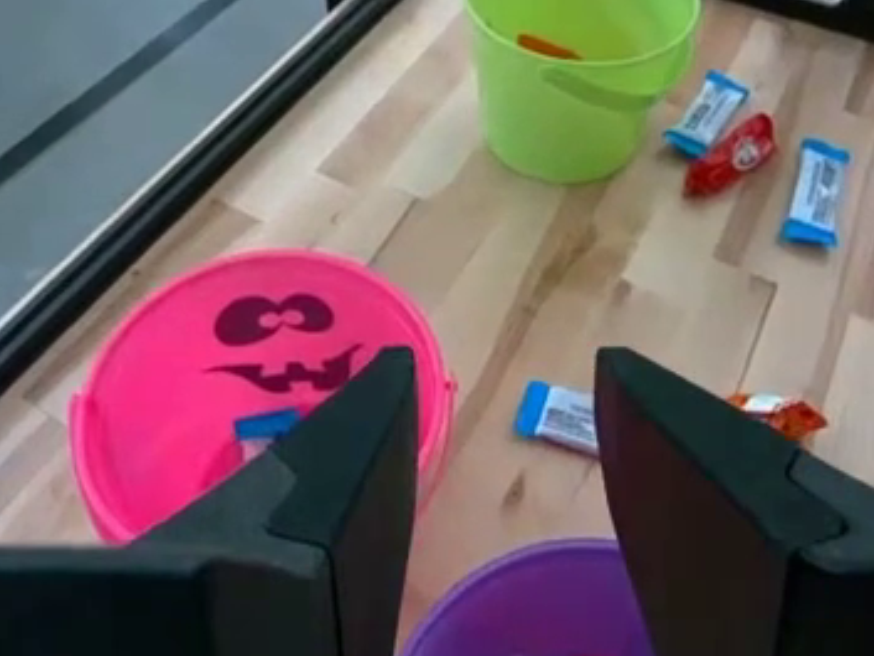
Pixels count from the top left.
After a horizontal flip of the image, would the purple cup @ (540,607) sit on the right side of the pink cup @ (248,340)? Answer: no
In the camera view, does sliding the pink cup @ (248,340) away from the purple cup @ (540,607) mean moving it right or left? Answer: left
Sorting the purple cup @ (540,607) and the pink cup @ (248,340) by pixel row counted from the top, largest first, which ends up first in the list: the pink cup @ (248,340) or the purple cup @ (540,607)? Answer: the purple cup
